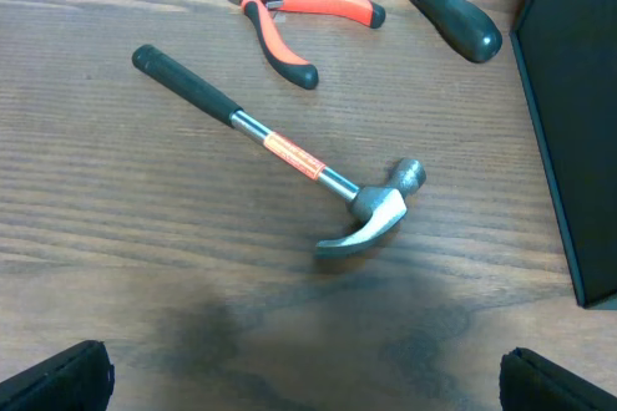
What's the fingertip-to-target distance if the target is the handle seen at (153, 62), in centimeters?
Close to 20.9 centimeters.
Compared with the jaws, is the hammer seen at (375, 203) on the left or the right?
For the hammer seen at (375, 203), it's right.
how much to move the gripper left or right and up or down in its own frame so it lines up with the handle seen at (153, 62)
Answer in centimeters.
The sideways and vertical offset from the gripper's axis to the handle seen at (153, 62) is 8.9 centimeters left and 5.4 centimeters up.
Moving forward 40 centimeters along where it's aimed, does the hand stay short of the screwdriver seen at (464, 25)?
No
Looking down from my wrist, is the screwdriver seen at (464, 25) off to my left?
No
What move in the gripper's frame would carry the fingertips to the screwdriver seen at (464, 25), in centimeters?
It's 9.3 centimeters right, 7.4 centimeters up and 19.8 centimeters forward in the gripper's frame.
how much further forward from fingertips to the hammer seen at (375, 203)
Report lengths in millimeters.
98 millimeters forward.
